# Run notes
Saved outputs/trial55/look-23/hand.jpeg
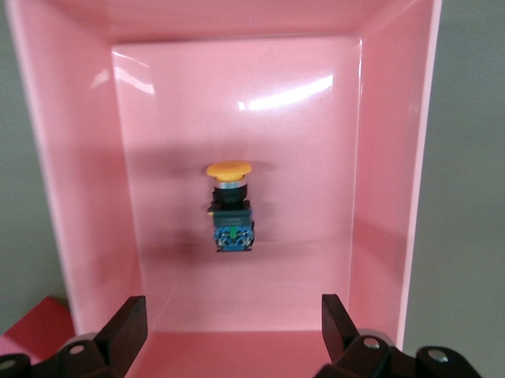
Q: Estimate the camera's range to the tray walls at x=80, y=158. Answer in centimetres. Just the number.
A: 23.0
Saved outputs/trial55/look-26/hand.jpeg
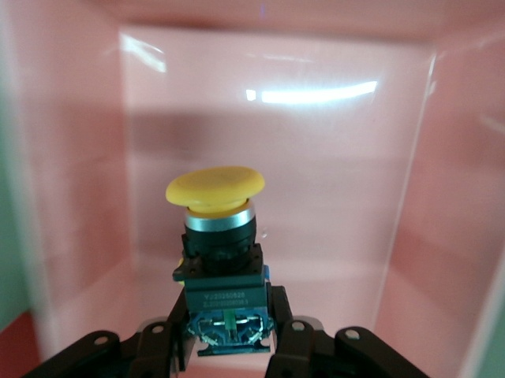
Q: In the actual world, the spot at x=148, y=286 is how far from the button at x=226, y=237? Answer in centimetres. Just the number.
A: 18.9
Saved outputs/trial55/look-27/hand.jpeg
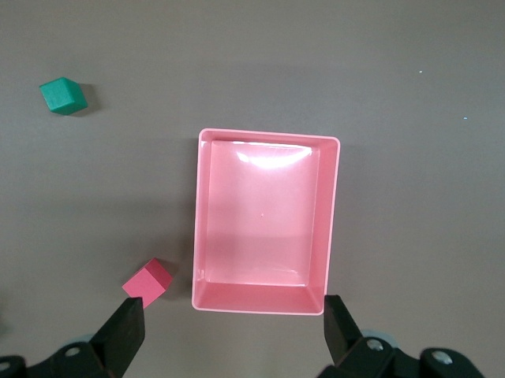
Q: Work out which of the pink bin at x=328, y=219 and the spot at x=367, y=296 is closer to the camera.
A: pink bin at x=328, y=219
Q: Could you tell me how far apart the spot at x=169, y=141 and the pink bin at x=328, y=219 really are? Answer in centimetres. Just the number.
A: 34.2
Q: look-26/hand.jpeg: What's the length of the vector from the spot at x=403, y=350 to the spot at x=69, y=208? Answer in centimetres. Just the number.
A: 25.3
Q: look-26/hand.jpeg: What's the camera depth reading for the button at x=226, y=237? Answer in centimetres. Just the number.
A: 12.3
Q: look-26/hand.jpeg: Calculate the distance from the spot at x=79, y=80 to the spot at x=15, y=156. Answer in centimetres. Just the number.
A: 11.8
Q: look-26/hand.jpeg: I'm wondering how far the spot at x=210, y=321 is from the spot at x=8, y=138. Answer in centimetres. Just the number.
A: 22.8
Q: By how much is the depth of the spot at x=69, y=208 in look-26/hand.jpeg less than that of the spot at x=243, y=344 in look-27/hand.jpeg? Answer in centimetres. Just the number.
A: 47.5
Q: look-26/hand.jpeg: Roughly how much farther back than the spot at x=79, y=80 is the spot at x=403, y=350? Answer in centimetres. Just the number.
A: 5.3
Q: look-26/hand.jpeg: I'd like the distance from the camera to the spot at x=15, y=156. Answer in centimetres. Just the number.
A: 24.3
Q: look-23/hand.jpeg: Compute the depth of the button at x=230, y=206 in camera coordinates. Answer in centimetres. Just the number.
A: 26.9
